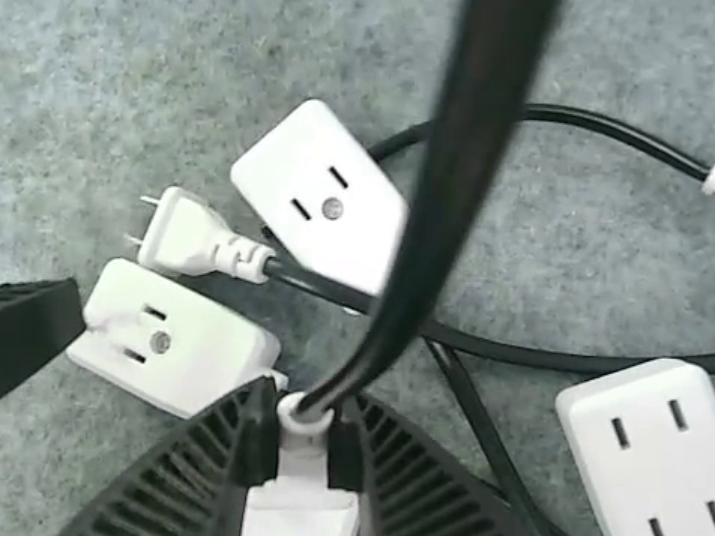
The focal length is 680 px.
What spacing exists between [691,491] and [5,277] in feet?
0.635

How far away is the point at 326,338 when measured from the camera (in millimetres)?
183

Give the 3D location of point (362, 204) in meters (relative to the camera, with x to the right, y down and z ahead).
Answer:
(0.001, -0.015, 0.167)

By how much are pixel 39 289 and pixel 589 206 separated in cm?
13.3

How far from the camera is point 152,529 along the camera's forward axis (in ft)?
0.290

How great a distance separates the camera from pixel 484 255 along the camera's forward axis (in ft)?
0.593

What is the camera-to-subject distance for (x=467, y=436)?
0.170 meters

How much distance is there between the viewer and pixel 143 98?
213 millimetres

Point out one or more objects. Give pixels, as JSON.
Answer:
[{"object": "thick black cord", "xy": [458, 159]}]

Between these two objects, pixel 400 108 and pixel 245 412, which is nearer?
pixel 245 412

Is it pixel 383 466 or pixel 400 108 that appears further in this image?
pixel 400 108

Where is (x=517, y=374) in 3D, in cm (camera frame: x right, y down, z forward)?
(4.1, 2.7, 17.1)

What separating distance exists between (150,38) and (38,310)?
127 mm

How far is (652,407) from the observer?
0.141m

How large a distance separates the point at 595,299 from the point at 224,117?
0.119m

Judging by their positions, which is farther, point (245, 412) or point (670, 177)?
point (670, 177)

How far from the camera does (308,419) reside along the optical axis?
121 mm

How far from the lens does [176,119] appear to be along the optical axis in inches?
8.23
